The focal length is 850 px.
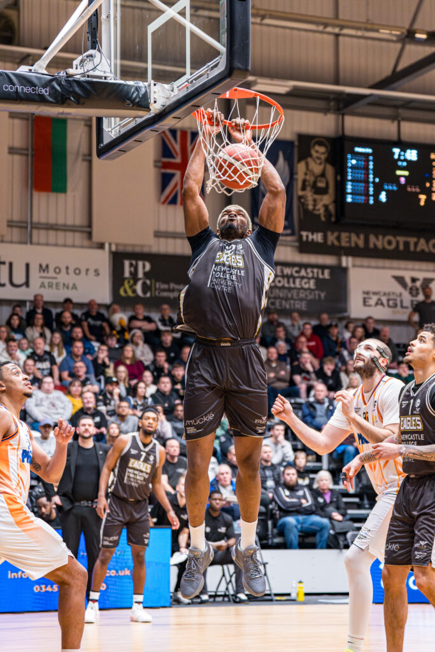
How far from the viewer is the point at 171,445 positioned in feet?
44.6

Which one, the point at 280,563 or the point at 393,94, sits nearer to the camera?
the point at 280,563

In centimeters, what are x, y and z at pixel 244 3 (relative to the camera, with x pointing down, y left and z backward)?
(-221, -19, -583)

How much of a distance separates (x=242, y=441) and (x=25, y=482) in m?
1.73

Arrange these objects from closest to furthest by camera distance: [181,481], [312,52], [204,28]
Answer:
1. [204,28]
2. [181,481]
3. [312,52]

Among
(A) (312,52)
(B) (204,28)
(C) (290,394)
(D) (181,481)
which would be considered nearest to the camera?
(B) (204,28)

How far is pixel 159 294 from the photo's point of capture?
65.9 feet

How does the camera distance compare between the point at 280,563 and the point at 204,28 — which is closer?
the point at 204,28

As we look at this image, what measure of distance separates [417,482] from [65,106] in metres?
4.05

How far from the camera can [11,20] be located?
18688mm

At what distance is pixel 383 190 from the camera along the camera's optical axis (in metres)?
19.8

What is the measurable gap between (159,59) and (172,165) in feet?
45.2

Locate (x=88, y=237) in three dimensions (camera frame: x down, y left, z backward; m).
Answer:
(-2.09, 3.04, -20.03)

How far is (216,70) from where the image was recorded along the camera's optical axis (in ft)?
19.6

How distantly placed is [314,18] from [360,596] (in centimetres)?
1380

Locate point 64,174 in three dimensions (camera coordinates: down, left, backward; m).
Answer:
(-3.49, 3.53, -19.62)

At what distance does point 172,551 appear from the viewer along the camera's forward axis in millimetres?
12953

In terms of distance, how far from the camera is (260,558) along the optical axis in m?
11.8

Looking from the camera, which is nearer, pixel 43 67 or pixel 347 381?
pixel 43 67

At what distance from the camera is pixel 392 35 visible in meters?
18.2

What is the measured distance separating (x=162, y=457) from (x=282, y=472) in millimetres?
3522

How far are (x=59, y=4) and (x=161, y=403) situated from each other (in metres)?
9.45

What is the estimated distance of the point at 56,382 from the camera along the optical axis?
15.8m
